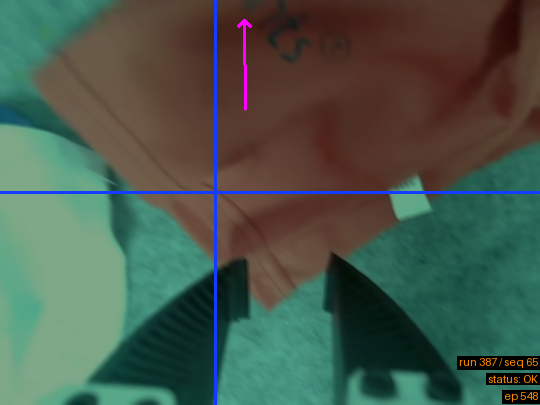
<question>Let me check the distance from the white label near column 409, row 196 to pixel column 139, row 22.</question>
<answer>5.3in</answer>
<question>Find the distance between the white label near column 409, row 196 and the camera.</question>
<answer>7.0in</answer>
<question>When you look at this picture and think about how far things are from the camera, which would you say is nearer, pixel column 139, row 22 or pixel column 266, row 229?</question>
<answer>pixel column 139, row 22</answer>
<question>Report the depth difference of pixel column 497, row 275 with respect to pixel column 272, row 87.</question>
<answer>1.5in</answer>
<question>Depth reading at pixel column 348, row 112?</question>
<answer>6.4in</answer>
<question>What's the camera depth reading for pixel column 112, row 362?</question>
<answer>3.3in</answer>
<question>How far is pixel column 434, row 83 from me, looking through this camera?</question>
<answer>6.3in</answer>
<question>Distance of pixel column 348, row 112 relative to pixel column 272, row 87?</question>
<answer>1.3in</answer>
